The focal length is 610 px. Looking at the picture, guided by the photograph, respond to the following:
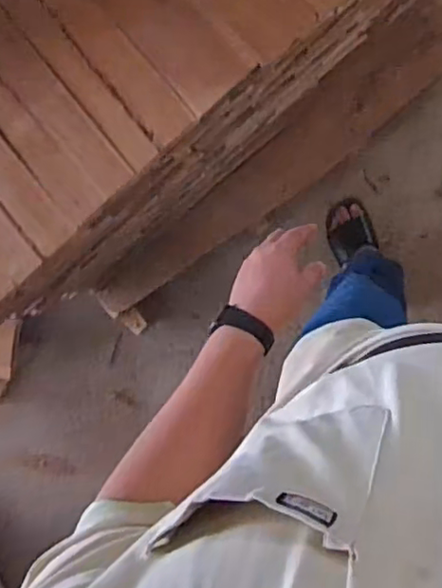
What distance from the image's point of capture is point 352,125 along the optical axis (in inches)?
54.21

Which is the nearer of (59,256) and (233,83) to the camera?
(233,83)

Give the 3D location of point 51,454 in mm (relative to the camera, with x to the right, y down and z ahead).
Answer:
(-427, 389, 1671)

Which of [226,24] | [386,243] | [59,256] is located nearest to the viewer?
[226,24]

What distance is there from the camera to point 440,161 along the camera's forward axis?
1.369m

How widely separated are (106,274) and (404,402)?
1207 mm

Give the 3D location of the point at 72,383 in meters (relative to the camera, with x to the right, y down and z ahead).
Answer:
(-0.378, 0.212, 1.654)

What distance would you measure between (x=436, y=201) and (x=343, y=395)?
43.49 inches

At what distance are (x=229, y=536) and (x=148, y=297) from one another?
1272 mm

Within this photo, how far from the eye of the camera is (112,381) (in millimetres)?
1621

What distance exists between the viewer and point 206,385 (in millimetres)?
577

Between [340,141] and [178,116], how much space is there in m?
0.561

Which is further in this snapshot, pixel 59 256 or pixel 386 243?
pixel 386 243

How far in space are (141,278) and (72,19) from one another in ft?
2.240

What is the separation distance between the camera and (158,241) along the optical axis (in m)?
1.478

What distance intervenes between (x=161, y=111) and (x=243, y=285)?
0.454 metres

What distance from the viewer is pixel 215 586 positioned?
0.281m

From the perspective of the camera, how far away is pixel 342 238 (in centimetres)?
144.9

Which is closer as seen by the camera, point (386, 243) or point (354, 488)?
point (354, 488)

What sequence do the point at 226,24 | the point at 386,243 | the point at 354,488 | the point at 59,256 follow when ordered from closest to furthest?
the point at 354,488 < the point at 226,24 < the point at 59,256 < the point at 386,243

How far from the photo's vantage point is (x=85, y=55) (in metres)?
0.996

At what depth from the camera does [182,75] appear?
3.135ft

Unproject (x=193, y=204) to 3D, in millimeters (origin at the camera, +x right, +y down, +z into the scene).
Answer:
(-64, -225, 1441)
